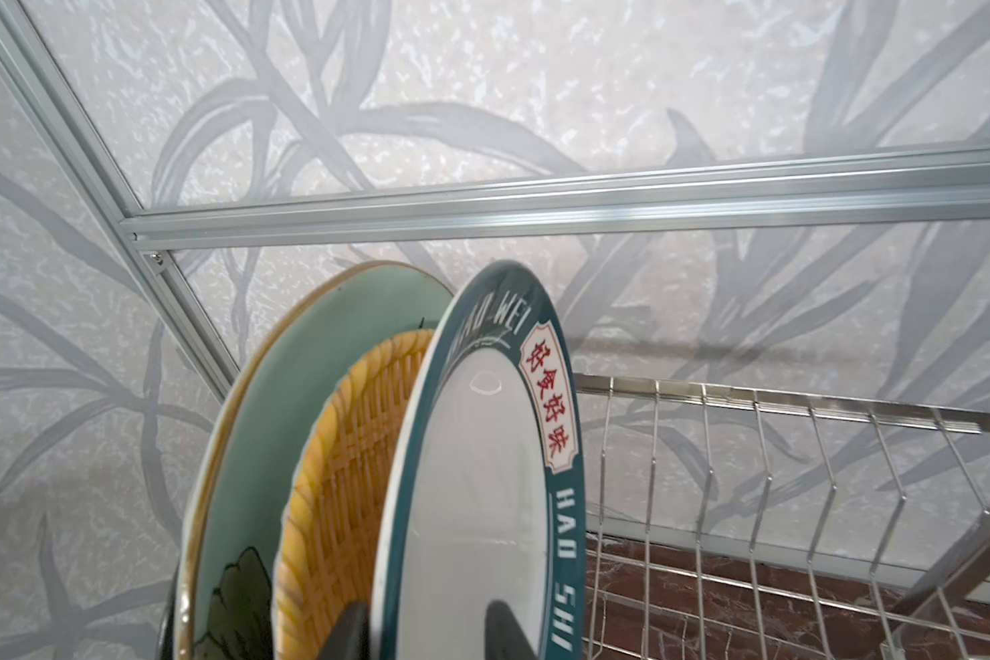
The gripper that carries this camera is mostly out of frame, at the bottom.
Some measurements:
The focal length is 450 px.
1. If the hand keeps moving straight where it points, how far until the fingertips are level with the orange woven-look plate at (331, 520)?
Approximately 34 mm
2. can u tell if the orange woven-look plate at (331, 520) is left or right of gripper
Left
